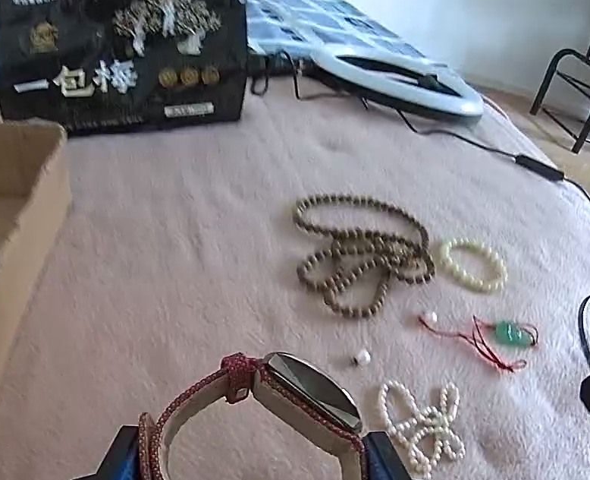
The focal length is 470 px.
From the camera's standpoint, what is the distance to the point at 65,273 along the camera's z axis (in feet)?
0.881

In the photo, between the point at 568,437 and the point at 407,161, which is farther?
the point at 407,161

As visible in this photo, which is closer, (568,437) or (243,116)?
(568,437)

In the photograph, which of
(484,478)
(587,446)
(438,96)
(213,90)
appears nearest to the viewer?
(484,478)

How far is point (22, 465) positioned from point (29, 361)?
6.1 cm

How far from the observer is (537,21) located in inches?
71.80

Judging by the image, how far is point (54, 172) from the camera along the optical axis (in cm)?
25.8

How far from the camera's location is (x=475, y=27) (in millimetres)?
1813

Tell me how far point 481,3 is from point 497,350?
76.60 inches

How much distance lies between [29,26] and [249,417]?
369 mm

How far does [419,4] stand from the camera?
5.582 ft

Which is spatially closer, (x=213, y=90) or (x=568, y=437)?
(x=568, y=437)

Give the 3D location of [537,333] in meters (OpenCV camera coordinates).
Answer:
(0.185, 0.063, 0.315)

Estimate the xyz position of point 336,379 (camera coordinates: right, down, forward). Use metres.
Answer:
(0.024, 0.076, 0.249)

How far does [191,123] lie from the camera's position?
1.446ft

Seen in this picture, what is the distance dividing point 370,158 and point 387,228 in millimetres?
117

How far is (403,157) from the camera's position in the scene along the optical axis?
1.566ft

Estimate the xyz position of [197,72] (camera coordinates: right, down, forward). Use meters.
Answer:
(-0.087, -0.160, 0.415)

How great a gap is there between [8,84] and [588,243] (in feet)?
1.944

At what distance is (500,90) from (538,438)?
7.165ft

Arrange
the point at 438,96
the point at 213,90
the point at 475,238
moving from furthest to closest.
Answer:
the point at 438,96, the point at 213,90, the point at 475,238

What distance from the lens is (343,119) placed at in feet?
1.714

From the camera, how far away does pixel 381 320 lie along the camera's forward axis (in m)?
0.290
